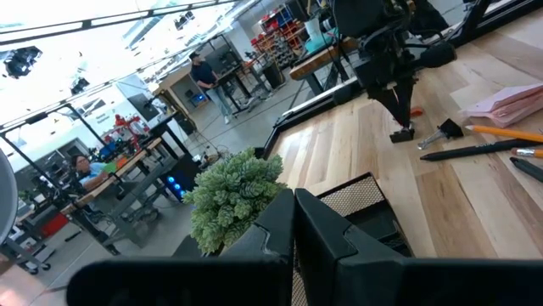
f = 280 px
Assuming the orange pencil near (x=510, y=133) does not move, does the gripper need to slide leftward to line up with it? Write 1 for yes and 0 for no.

0

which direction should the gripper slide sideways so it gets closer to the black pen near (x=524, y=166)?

Right

